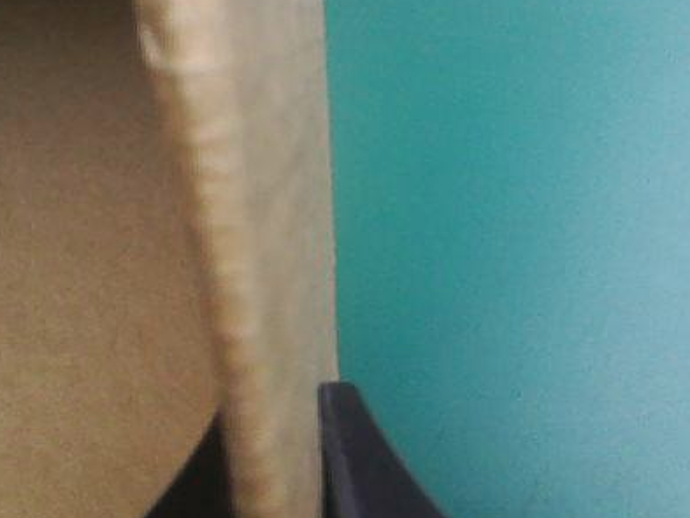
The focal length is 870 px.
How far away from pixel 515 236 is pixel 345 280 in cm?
9.2

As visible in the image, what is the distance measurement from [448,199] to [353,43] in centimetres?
13.3

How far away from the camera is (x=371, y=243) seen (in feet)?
1.555

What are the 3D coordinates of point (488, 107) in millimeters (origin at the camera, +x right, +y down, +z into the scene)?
(80, -85, 489)

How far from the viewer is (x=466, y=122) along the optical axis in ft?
1.606

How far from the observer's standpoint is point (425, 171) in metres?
0.484

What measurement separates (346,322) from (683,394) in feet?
0.527

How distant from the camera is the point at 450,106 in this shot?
497 millimetres

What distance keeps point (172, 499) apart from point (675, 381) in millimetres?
350

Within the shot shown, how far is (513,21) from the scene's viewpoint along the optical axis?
0.511 m

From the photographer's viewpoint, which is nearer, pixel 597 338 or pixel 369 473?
pixel 369 473

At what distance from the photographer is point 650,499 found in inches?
14.93

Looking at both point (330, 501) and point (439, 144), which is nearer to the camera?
point (330, 501)

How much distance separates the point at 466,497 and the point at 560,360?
77mm

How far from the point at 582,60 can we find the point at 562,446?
0.214m

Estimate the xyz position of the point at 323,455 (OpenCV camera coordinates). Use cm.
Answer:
(-0.2, 2.2, 10.0)

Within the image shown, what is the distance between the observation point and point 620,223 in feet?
1.433

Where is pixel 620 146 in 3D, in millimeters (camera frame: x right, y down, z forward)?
(141, -58, 456)

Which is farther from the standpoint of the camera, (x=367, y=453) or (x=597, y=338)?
(x=597, y=338)

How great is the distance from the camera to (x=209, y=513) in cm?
8.5

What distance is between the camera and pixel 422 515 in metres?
0.088
